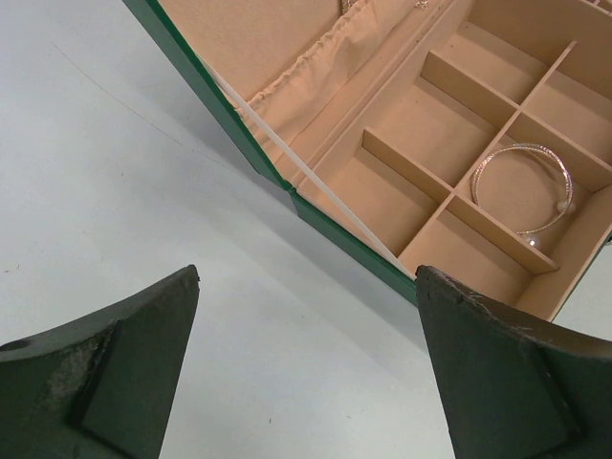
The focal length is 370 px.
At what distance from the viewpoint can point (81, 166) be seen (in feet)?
1.064

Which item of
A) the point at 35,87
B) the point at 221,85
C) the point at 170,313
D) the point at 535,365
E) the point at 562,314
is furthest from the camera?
the point at 35,87

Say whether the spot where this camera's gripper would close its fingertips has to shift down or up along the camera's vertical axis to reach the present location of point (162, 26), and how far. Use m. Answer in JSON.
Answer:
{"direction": "up", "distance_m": 0.091}

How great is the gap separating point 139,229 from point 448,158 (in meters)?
0.254

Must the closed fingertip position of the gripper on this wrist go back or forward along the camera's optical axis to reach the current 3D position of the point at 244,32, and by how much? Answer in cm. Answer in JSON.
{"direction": "forward", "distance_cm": 2.6}

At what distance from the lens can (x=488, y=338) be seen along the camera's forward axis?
9.1cm

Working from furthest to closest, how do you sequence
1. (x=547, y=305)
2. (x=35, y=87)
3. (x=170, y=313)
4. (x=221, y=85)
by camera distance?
(x=35, y=87) > (x=547, y=305) > (x=221, y=85) > (x=170, y=313)

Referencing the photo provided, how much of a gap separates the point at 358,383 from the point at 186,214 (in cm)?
18.7

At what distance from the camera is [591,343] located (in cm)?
7.6

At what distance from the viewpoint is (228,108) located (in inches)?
6.65

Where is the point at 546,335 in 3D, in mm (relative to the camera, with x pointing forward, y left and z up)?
(81, -52, -23)

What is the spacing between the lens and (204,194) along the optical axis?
30.8cm

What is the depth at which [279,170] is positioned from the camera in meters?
0.236

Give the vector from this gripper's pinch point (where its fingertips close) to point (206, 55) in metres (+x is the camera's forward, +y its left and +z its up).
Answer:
(0.016, 0.044, 0.097)

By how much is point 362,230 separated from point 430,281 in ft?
0.295

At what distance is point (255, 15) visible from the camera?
0.175m

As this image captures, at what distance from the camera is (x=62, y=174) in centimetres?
32.4

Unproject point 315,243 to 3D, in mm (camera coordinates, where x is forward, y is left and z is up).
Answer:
(291, -4, -8)

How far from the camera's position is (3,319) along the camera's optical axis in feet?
0.979

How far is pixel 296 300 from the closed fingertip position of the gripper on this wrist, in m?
0.137

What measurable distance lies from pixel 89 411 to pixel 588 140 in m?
0.348

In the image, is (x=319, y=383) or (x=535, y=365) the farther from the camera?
(x=319, y=383)

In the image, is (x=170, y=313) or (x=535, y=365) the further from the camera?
(x=170, y=313)

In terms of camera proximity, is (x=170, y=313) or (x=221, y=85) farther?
(x=221, y=85)

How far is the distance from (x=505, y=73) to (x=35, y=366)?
0.348 meters

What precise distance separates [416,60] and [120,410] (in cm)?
27.6

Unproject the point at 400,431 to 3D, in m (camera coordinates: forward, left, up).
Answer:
(0.257, -0.063, -0.138)
